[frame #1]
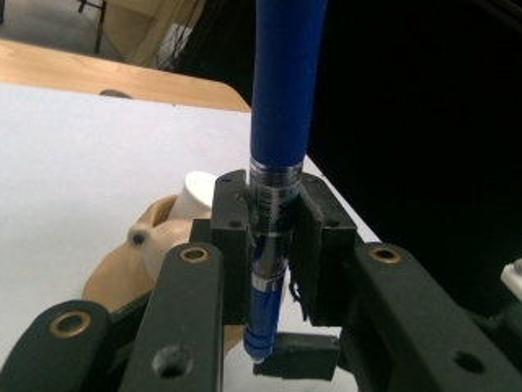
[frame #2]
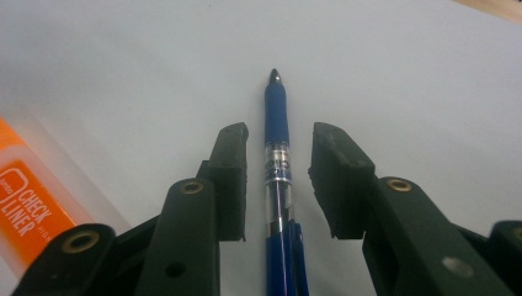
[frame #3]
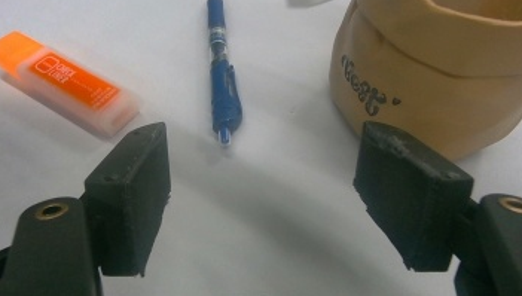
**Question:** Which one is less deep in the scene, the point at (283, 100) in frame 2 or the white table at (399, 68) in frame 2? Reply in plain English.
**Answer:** The point at (283, 100) in frame 2 is closer.

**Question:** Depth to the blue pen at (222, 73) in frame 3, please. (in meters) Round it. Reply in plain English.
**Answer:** It's 0.18 metres away.

